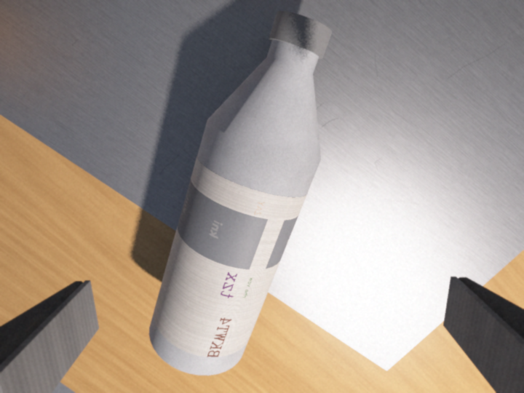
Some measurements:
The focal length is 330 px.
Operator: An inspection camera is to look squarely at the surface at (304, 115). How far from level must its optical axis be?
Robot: ~44°.
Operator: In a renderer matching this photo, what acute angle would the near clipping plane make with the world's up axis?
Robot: ~72°.
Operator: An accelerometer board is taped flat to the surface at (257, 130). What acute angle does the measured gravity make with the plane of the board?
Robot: ~61°.
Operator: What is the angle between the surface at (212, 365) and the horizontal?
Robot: ~24°.
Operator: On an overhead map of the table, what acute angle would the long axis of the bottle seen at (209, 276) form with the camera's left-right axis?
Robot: ~71°.
